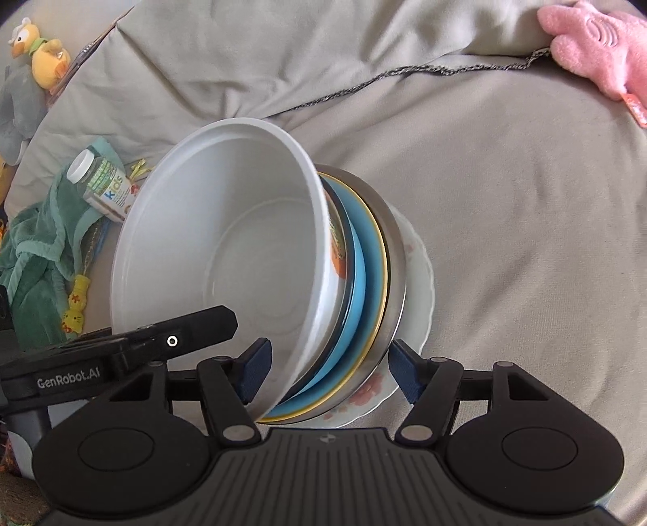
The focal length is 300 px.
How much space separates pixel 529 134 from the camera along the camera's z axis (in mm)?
222

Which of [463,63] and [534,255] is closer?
[534,255]

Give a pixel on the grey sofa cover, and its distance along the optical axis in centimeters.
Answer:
(526, 202), 20.5 centimeters

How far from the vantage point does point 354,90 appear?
1.118ft

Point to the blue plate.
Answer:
(371, 283)

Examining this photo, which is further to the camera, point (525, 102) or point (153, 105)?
point (153, 105)

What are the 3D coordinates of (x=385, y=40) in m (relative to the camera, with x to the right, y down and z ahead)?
(0.073, -0.294, 0.293)

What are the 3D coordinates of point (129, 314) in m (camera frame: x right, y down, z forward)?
(-0.112, 0.023, 0.143)

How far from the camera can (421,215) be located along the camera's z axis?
0.786 ft

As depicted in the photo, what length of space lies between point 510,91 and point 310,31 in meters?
0.258

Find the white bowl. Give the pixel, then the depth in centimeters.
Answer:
(227,243), 16.7 centimeters

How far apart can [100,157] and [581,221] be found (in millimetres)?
633

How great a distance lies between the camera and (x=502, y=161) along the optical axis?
8.85 inches

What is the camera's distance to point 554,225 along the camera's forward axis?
18.9cm

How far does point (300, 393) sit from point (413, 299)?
0.308 feet

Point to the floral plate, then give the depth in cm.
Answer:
(421, 291), 18.3 cm

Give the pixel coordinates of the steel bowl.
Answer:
(394,283)

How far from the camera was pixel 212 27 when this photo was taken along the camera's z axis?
289mm

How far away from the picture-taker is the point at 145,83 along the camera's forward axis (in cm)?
37.1

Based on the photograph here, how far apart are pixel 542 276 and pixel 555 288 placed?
0.53 inches

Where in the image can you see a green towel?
[37, 243]

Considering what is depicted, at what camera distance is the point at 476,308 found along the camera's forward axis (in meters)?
0.197

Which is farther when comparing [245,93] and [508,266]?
[245,93]
